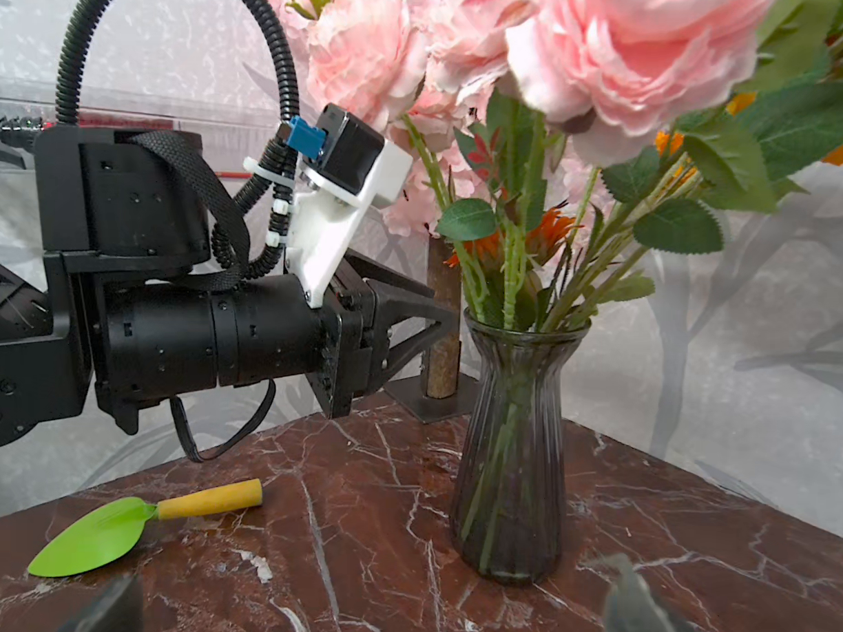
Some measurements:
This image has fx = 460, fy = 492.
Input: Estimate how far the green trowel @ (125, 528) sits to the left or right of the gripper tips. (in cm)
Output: 23.3 centimetres left
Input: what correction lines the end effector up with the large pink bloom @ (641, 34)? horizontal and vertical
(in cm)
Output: 8.2 centimetres right, 10.0 centimetres up
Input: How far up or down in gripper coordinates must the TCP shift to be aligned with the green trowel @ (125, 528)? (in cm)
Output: 26.3 centimetres down
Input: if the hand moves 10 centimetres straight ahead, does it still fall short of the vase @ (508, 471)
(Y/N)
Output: Y
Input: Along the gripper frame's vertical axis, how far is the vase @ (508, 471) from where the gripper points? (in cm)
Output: 18.4 centimetres down
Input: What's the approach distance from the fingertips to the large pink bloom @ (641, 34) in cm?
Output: 10.5 centimetres
